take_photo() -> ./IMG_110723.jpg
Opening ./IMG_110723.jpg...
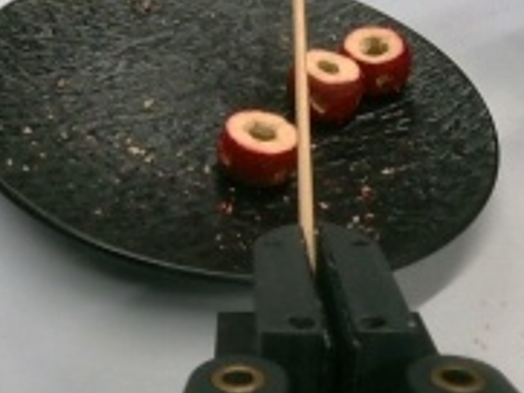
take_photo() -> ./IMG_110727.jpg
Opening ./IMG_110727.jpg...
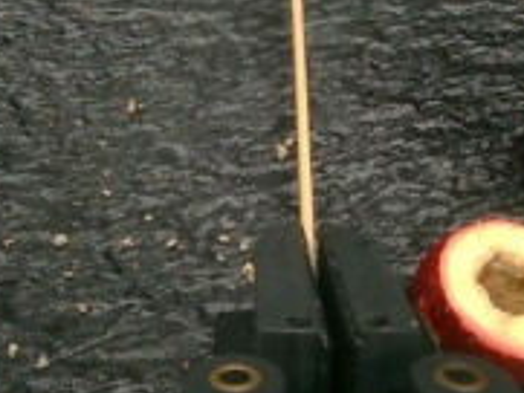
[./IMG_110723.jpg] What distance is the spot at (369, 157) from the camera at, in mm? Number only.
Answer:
250
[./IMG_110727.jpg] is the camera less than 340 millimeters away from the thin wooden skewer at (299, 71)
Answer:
yes
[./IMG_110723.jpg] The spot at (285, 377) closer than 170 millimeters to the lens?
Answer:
yes
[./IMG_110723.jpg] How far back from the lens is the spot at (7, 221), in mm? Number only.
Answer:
207
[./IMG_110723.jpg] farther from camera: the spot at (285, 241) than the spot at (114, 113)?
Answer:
no
